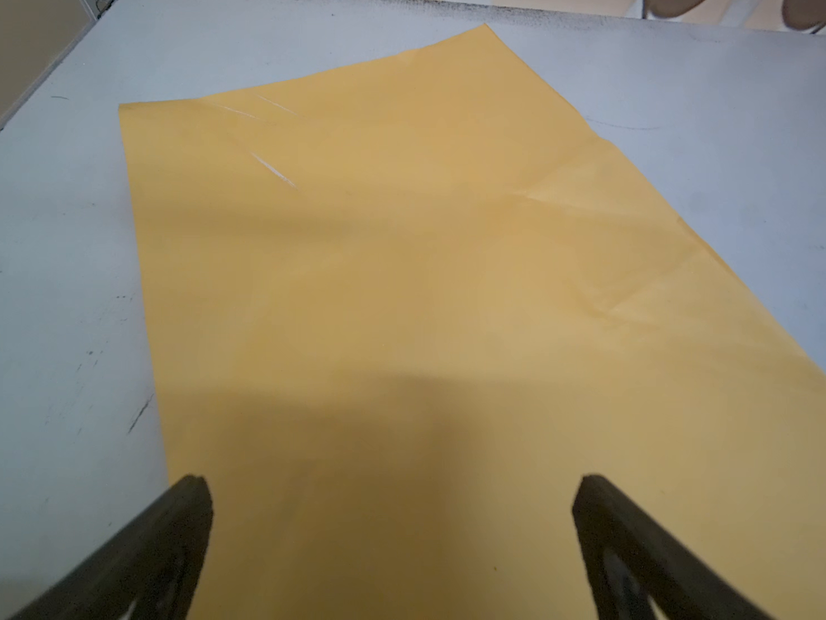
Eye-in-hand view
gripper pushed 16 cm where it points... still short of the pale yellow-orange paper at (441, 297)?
no
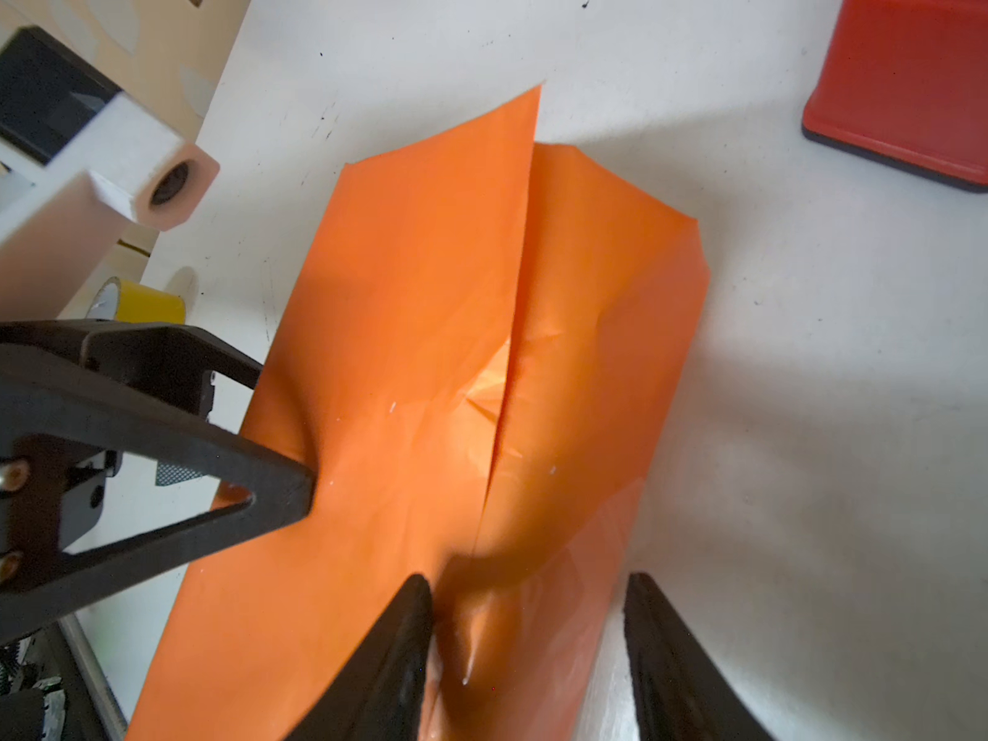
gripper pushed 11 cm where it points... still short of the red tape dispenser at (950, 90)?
no
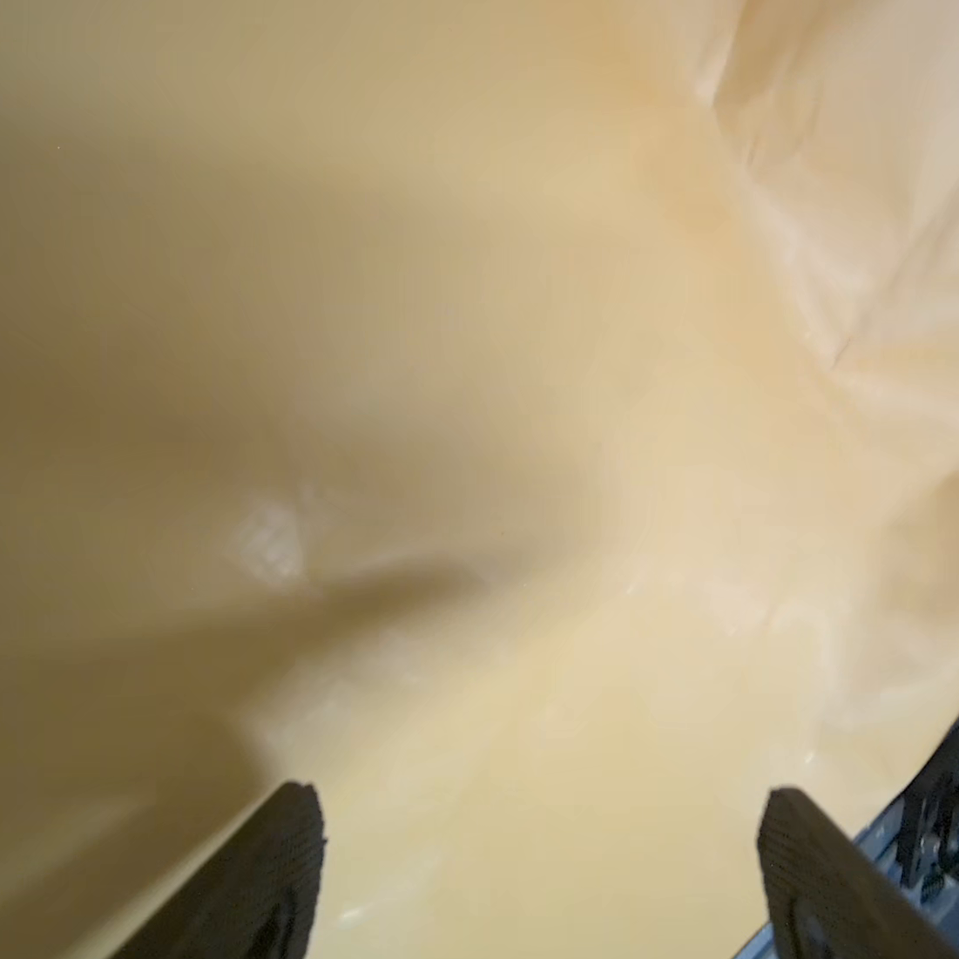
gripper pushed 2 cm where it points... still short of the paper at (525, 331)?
yes
